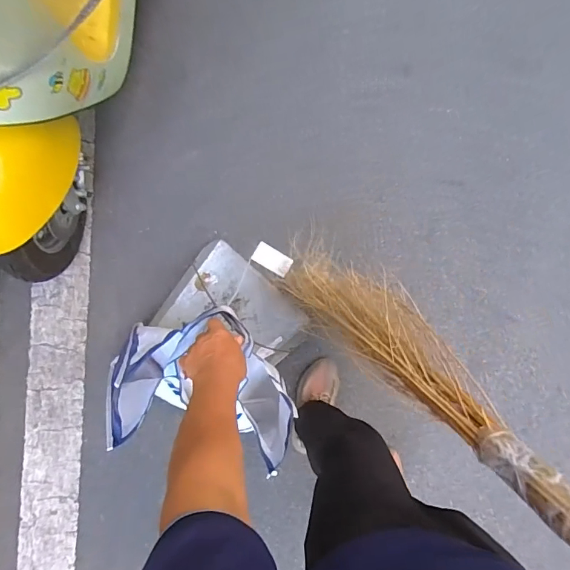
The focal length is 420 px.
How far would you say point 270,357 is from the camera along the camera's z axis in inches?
47.62

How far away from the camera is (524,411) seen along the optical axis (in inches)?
51.71

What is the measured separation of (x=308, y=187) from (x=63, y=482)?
114.5cm

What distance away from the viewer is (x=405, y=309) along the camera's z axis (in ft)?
2.61

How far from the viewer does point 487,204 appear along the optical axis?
129.8 centimetres

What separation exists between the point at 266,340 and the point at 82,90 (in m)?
0.76

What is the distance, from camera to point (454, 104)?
1.26 metres

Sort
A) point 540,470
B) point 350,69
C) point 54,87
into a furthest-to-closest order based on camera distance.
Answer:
point 350,69 > point 54,87 > point 540,470

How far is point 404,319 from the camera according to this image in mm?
777

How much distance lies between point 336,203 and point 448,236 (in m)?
0.36

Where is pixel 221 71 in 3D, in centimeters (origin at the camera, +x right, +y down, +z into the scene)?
(-17.1, -57.7, 114.0)

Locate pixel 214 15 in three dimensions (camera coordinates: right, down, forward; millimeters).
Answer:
(-181, -690, 1079)

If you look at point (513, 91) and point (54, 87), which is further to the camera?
point (513, 91)

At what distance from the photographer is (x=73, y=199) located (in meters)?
1.01

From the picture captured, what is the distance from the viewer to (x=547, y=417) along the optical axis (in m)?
1.32

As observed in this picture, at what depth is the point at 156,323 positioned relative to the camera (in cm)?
119.3

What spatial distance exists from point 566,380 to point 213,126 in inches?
52.44

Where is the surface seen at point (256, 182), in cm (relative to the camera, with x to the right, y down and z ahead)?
(-8.3, -29.7, 121.9)

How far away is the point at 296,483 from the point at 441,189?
3.245ft

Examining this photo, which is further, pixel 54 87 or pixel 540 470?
pixel 54 87

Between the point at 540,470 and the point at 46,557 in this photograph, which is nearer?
the point at 540,470

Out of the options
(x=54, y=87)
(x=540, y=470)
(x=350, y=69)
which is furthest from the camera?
(x=350, y=69)

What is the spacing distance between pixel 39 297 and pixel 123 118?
57.7 cm
